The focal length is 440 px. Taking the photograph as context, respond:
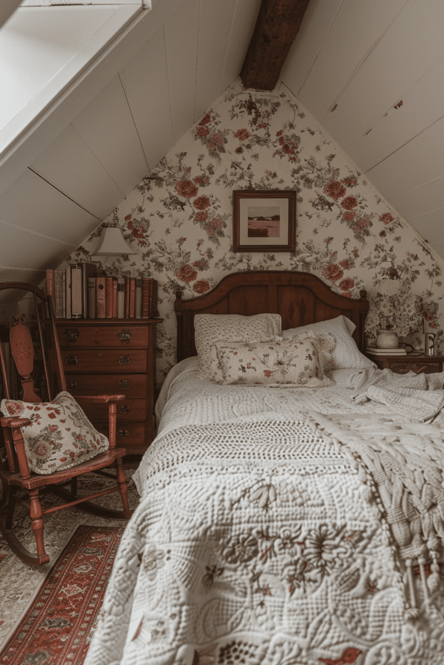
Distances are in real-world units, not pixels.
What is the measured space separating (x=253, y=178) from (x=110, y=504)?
7.59 feet

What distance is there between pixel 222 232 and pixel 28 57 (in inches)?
72.4

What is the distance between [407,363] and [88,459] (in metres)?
2.00

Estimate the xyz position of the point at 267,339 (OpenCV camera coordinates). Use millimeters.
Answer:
(268, 44, 2594)

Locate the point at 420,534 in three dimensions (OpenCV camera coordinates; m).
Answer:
(0.46, 0.47, 1.03)

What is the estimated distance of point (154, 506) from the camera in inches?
42.4

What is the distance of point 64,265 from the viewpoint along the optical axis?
307cm

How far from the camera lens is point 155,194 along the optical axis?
3.10 metres

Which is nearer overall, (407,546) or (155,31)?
(407,546)

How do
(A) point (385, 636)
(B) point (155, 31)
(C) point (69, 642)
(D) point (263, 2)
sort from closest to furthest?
(A) point (385, 636)
(C) point (69, 642)
(B) point (155, 31)
(D) point (263, 2)

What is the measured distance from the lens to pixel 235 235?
3127mm

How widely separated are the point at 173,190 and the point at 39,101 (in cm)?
169

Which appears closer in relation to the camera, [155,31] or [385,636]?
[385,636]

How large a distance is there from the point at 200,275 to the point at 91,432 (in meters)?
1.50

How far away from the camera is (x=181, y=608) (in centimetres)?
95

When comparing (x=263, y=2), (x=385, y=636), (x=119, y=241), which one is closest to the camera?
(x=385, y=636)

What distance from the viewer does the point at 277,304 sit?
10.2 ft

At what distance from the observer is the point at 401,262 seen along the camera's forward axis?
3188 mm

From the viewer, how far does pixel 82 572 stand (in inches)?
65.9

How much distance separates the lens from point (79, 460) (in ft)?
6.19

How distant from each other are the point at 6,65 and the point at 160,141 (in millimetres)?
1482

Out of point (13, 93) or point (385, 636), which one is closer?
point (385, 636)

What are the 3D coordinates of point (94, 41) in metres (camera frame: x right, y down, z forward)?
(-0.42, -0.95, 1.44)
